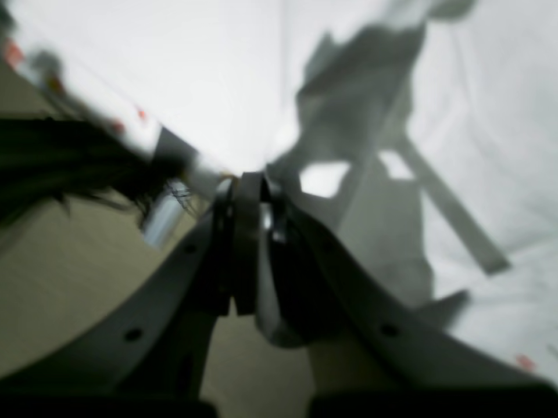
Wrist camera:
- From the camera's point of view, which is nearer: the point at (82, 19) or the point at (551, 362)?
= point at (82, 19)
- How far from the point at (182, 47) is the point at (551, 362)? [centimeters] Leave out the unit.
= 33.5
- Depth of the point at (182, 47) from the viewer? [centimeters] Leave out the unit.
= 19.3
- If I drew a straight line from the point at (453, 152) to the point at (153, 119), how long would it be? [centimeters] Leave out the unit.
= 18.9
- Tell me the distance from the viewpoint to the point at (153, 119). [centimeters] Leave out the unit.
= 20.2
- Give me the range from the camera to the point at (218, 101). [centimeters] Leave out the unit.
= 20.0
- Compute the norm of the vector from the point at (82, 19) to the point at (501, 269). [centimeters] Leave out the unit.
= 31.3
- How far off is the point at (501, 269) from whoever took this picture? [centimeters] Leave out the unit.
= 22.7
